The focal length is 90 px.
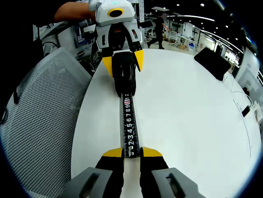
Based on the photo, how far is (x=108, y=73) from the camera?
260 mm

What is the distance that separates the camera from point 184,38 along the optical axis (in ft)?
8.651

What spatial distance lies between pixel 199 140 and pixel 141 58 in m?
0.209

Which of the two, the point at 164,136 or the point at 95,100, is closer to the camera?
the point at 164,136

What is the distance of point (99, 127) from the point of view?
0.152 meters

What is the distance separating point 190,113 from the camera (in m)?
0.159

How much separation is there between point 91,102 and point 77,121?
5.4 cm

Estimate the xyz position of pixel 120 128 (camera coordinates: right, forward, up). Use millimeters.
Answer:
(-21, 150, -43)

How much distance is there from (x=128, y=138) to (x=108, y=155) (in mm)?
51

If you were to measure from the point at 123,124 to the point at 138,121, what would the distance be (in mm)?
30

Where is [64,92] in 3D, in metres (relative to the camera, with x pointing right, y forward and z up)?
(-0.176, 0.174, 0.031)

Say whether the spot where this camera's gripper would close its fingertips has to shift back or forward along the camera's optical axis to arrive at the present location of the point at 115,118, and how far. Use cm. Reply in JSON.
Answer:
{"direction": "forward", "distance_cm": 3.6}

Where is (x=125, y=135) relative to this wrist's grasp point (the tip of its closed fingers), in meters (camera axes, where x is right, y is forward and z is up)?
(-0.015, 0.003, 0.014)

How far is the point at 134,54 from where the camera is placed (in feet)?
0.546

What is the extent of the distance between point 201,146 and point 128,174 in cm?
14.3

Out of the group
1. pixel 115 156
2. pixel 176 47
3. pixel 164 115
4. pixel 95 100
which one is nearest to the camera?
pixel 115 156

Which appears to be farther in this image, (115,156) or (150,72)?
(150,72)

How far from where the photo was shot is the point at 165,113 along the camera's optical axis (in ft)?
0.535

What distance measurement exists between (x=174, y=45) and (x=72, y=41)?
4.199m

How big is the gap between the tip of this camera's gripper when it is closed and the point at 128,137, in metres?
0.016

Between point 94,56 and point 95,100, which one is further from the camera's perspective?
point 94,56

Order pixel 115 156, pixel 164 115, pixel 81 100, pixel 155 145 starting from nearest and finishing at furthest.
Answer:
1. pixel 115 156
2. pixel 155 145
3. pixel 164 115
4. pixel 81 100

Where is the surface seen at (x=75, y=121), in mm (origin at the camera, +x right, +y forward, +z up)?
(-146, 186, -43)

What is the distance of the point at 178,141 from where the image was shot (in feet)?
0.419

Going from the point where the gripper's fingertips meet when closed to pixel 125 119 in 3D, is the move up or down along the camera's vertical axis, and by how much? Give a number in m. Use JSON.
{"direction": "up", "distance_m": 0.036}

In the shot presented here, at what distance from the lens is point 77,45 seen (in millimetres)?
1630

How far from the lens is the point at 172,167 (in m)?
0.102
